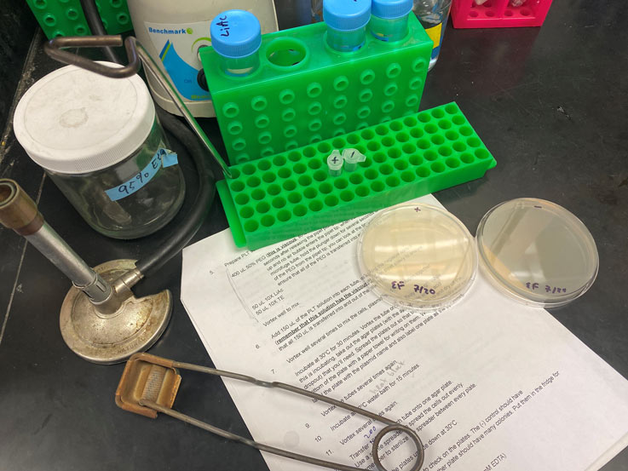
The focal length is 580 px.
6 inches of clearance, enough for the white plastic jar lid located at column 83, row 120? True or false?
true
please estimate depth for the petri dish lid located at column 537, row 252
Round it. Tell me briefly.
Estimated at 17 inches.
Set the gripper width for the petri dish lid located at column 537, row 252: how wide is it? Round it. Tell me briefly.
Probably around 4 inches.
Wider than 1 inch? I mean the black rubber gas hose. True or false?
false
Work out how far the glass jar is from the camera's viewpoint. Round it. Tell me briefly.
Estimated at 14 inches.
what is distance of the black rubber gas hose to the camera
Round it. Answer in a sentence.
The camera is 17 inches from the black rubber gas hose.
